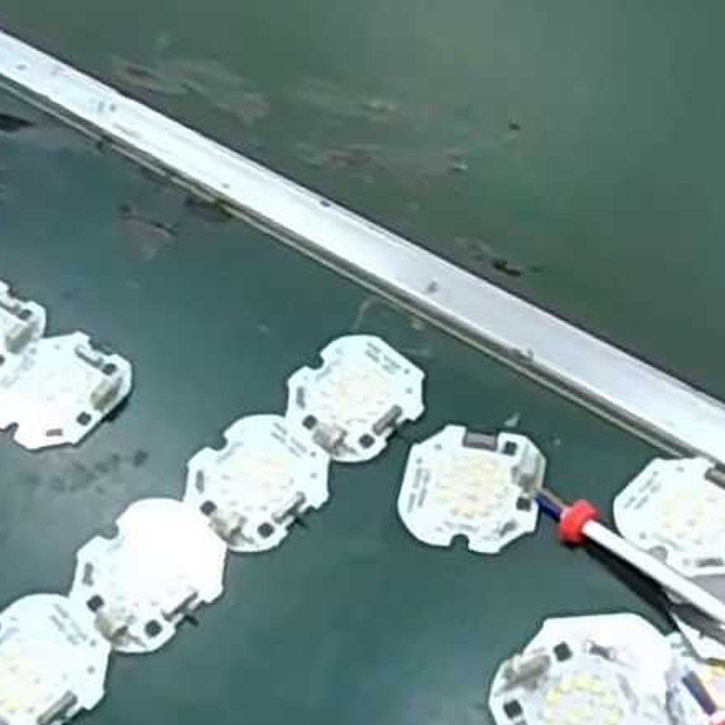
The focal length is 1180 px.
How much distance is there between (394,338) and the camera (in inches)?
18.10

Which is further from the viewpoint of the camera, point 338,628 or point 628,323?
point 628,323

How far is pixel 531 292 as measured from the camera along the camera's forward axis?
1.562 feet

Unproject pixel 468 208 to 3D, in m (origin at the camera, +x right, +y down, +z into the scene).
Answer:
(0.047, -0.068, 0.511)

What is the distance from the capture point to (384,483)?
0.424 metres

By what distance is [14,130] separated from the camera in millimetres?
554

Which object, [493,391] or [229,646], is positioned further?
[493,391]

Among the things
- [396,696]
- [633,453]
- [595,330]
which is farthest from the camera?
[595,330]

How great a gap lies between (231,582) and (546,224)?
0.681 ft

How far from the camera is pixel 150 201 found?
518mm

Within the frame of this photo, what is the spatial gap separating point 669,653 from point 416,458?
0.364 ft

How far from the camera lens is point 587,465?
0.418 metres

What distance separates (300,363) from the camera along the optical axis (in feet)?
1.499

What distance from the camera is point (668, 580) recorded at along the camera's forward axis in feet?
1.243

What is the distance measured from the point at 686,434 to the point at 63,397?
9.14 inches

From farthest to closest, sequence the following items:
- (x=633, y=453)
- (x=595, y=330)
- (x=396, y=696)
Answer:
(x=595, y=330) → (x=633, y=453) → (x=396, y=696)

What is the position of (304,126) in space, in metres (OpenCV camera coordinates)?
(-0.027, -0.111, 0.550)

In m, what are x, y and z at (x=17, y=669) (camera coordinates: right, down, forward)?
(-0.109, 0.097, 0.396)

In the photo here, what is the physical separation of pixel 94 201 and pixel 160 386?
0.359 feet

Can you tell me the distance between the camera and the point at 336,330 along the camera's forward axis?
1.523 feet

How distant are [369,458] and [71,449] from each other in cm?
11.0

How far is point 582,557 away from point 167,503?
5.76 inches

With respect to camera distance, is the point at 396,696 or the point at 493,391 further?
the point at 493,391
